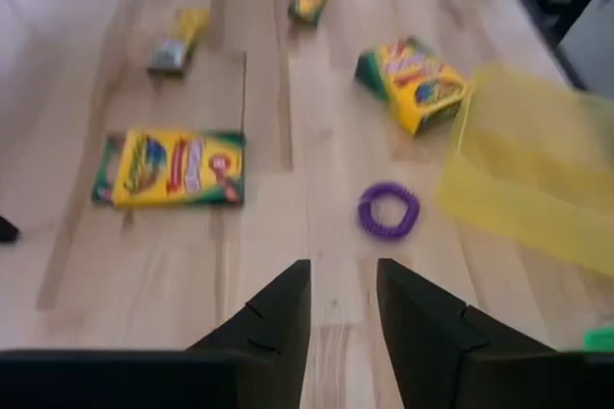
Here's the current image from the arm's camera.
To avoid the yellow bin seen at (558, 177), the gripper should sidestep left.
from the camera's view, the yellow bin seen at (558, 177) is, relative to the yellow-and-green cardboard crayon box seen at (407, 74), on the right.
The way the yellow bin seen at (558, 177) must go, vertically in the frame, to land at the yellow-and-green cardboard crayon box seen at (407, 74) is up.
